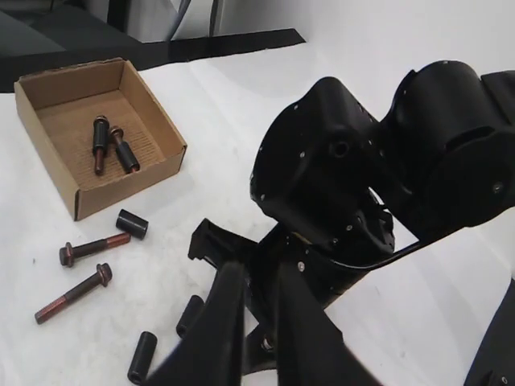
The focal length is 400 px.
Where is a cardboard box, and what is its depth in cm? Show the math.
Location: (59, 102)
Edges: (39, 154), (154, 97)
Apparent size = sqrt((154 - 39)^2 + (154 - 97)^2) = 128 px
Actual size: about 14.6 cm
Depth = focal length * actual size / apparent size = 400 * 14.6 / 128 = 45.6 cm
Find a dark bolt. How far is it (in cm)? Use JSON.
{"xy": [102, 277], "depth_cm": 35.8}
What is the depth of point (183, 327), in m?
0.356
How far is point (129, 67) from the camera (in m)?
0.512
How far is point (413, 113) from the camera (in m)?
0.232
